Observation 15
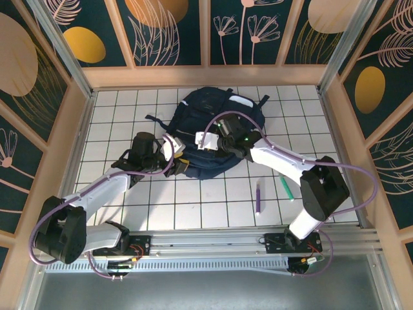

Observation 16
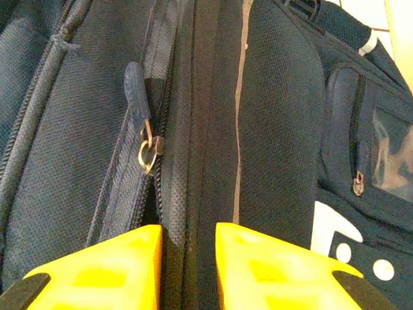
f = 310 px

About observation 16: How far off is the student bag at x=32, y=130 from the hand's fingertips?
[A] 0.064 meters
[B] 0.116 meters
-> A
